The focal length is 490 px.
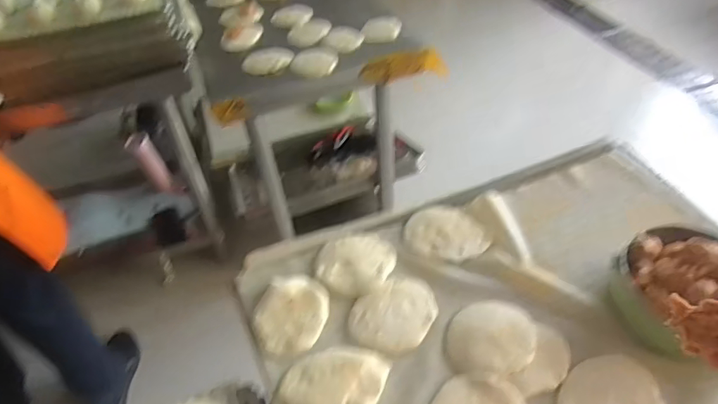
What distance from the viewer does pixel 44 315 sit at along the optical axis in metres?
1.079

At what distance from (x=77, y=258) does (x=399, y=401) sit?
1322 millimetres

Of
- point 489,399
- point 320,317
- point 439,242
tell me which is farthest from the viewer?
point 439,242

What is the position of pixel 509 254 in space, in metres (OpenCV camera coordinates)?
(0.188, 0.066, 0.619)

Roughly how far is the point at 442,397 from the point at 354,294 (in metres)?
0.151

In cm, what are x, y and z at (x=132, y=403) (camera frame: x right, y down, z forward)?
(-68.3, 60.9, 146.0)

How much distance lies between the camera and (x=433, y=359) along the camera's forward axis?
524 millimetres

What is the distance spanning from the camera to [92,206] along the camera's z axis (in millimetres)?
1535

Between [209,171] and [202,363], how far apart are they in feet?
2.134

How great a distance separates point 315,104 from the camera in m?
1.756

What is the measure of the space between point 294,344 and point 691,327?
363 millimetres

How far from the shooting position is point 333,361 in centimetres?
51.9

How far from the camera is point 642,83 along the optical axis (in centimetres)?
237.5

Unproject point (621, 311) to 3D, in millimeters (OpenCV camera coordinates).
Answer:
(292, 122, 556)

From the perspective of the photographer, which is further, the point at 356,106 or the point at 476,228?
the point at 356,106

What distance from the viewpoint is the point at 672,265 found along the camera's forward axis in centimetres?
51.7

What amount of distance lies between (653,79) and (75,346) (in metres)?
2.546

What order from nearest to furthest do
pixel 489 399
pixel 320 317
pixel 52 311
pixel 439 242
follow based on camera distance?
pixel 489 399, pixel 320 317, pixel 439 242, pixel 52 311

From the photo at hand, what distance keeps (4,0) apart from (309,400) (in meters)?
0.980

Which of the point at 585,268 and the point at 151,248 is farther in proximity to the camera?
the point at 151,248

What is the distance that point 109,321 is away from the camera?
1474 mm

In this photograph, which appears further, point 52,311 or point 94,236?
point 94,236

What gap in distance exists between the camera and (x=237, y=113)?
99.4 centimetres
